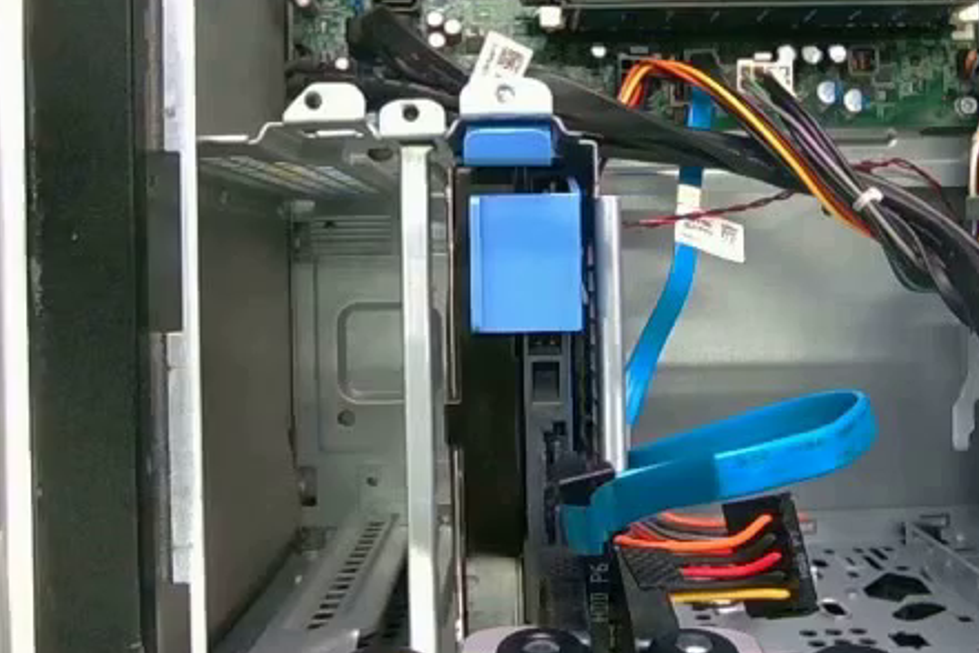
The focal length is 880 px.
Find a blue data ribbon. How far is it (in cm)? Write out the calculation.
Location: (784, 443)
Edges: (562, 519), (871, 412)
Apparent size = sqrt((871 - 562)^2 + (519 - 412)^2) = 327 px
Actual size ≈ 6.6 cm
Distance = focal length * actual size / apparent size = 880 * 6.6 / 327 = 17.8 cm
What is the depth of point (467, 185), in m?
0.17
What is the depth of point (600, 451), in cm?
17.8
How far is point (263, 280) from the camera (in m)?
0.28
